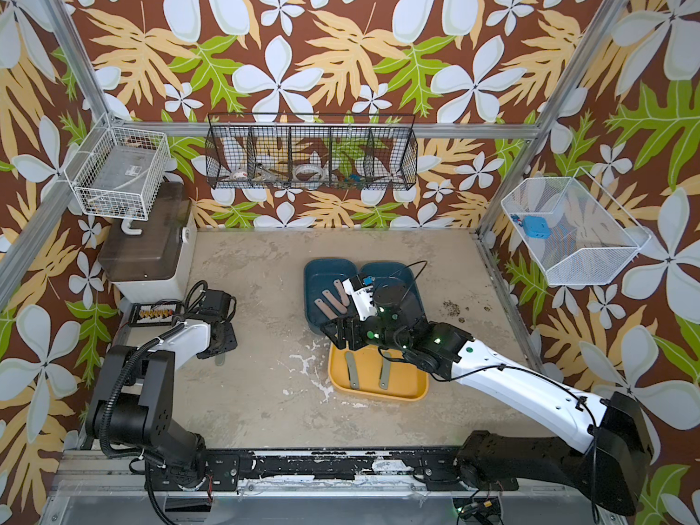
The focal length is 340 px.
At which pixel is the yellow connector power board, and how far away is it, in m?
(141, 314), 0.987 m
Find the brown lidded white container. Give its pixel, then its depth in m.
(155, 258), 0.878 m
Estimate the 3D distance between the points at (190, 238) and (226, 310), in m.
0.352
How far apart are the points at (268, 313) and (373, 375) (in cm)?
34.4
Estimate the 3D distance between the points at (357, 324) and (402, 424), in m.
0.336
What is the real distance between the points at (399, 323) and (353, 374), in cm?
35.7
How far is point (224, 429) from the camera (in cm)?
81.5
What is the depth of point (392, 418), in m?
0.832
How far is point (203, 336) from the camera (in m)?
0.656
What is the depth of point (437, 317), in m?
1.008
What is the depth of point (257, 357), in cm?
92.9
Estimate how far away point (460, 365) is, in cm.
52.0
